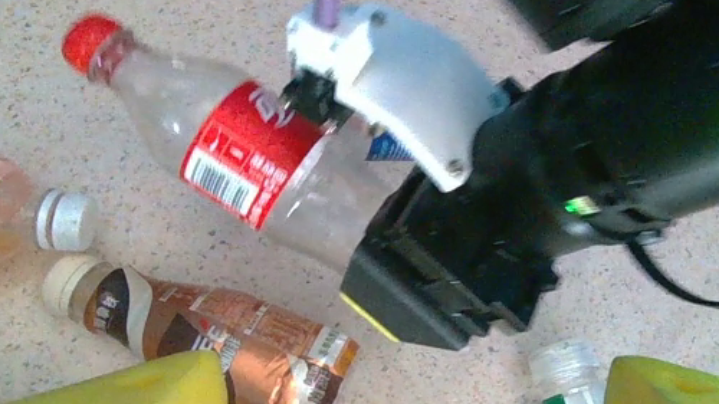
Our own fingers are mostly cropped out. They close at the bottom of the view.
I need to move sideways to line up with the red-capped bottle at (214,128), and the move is 3 inches to the left.
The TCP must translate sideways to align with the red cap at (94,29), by 6 inches to the left.
